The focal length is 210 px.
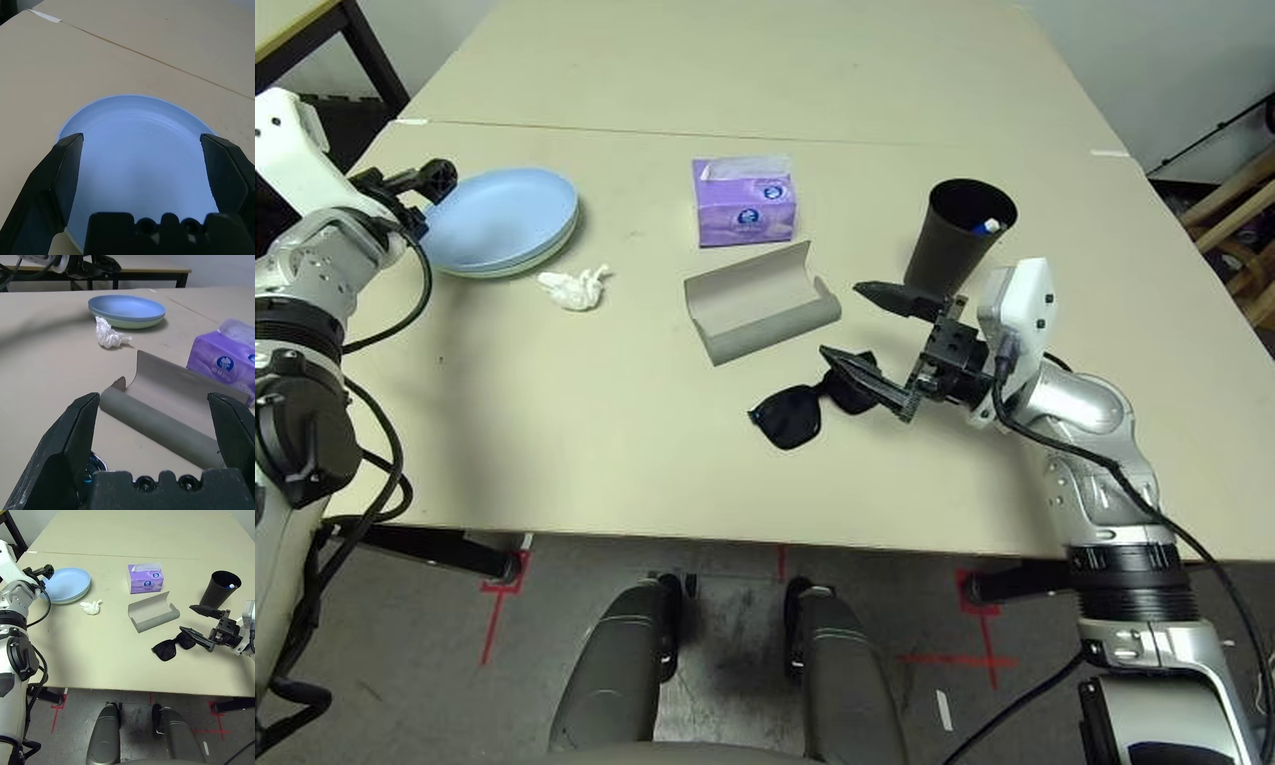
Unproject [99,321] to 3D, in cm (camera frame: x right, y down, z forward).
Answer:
(-5.1, -11.1, 38.2)

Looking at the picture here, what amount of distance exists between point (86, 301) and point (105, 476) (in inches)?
24.45

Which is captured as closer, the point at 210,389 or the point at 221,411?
the point at 221,411

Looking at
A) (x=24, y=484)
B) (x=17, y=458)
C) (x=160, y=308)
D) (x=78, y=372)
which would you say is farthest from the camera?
(x=160, y=308)

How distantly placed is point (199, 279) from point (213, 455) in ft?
5.298

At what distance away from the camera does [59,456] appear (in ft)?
0.250

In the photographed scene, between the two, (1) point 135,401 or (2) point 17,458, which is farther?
(1) point 135,401

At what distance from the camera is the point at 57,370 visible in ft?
1.054

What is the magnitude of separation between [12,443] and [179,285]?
1.453 meters

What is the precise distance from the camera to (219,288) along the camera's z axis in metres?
0.987

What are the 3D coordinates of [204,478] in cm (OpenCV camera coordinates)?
(2.2, 2.8, 6.0)

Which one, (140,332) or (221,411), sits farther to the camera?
(140,332)

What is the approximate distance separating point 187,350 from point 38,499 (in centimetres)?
40.1

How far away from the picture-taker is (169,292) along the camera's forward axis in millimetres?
805

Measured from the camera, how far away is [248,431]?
8.3cm

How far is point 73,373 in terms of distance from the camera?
0.319m

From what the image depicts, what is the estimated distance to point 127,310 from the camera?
0.557m

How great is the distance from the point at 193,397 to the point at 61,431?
22.4cm

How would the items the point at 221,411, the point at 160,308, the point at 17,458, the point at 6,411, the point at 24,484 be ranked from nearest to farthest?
1. the point at 24,484
2. the point at 221,411
3. the point at 17,458
4. the point at 6,411
5. the point at 160,308

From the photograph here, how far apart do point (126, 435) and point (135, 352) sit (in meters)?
0.197

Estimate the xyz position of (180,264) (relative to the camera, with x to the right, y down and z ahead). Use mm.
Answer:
(411, -919, 1606)

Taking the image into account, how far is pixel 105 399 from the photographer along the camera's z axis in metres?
0.254

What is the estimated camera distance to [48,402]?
264mm
